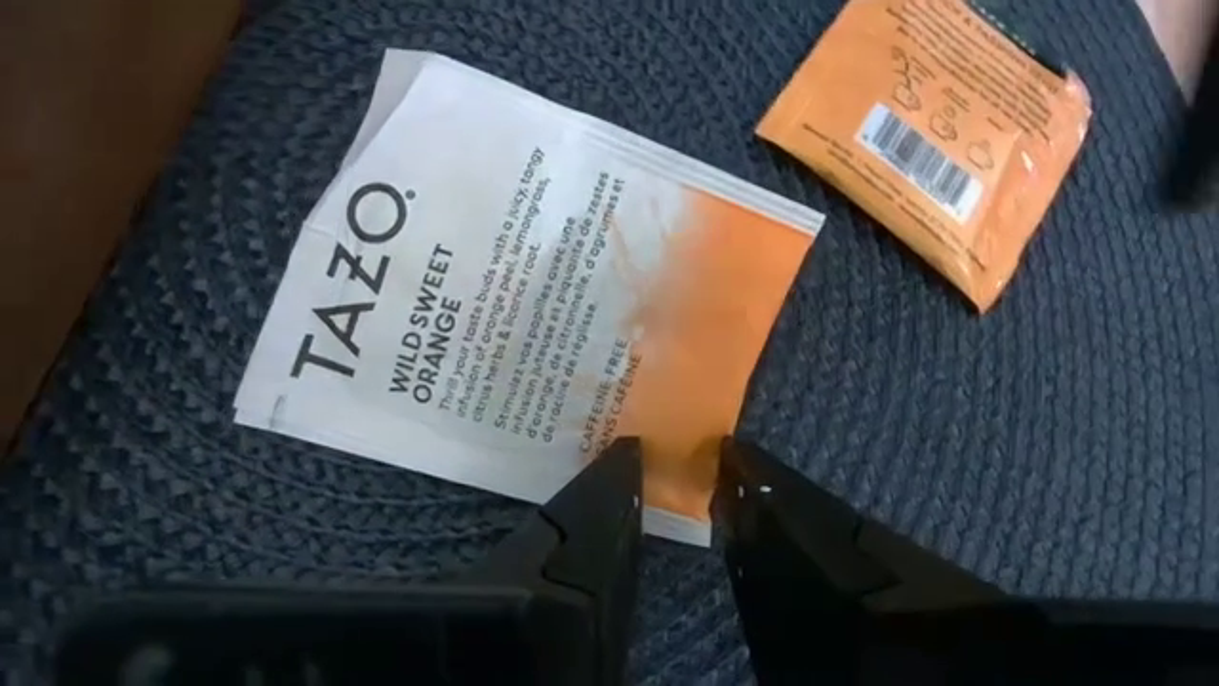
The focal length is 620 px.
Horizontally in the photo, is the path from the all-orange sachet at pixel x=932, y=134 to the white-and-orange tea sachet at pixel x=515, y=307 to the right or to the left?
left
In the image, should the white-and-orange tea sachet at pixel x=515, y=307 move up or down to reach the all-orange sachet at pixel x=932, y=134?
up
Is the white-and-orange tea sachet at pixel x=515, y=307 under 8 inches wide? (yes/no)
yes
